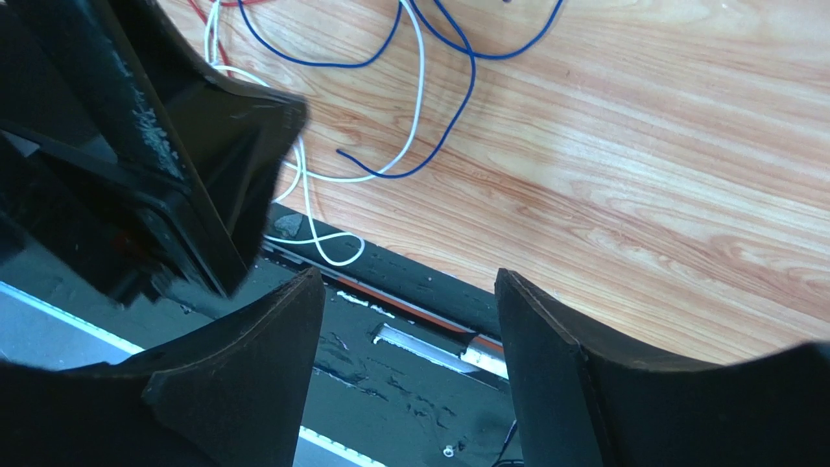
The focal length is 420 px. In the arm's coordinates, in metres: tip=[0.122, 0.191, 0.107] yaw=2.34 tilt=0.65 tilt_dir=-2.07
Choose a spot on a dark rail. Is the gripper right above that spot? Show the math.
Dark rail: pixel (419, 282)
Going straight down, the gripper lands at: (447, 217)
Error right in the image ≈ -0.020 m
Error up in the image ≈ -0.050 m
Image right, in the arm's axes = (cos(yaw), sin(yaw)) = (cos(2.34), sin(2.34)) = (-0.696, 0.718)
Image up, in the arm's axes = (-sin(yaw), cos(yaw)) = (-0.718, -0.696)
Move = error right × image right + error up × image up = -0.020 × (-0.696, 0.718) + (-0.050) × (-0.718, -0.696) = (0.050, 0.020) m
Goal = tip + move = (0.122, 0.191) + (0.050, 0.020) = (0.172, 0.211) m
Distance to move = √(0.050² + 0.020²) = 0.054 m
Lined up (within 0.02 m)? 0.054 ≥ 0.02, so no
